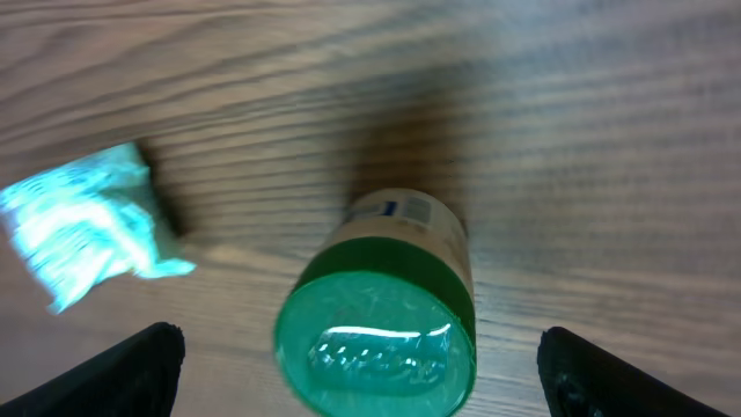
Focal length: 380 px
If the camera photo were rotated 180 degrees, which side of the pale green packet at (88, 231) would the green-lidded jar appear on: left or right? left
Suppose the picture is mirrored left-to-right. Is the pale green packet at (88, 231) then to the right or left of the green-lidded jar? right
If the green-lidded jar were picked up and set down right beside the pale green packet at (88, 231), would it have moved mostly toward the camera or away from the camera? away from the camera
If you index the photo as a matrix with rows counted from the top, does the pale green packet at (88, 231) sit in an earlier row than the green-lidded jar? yes
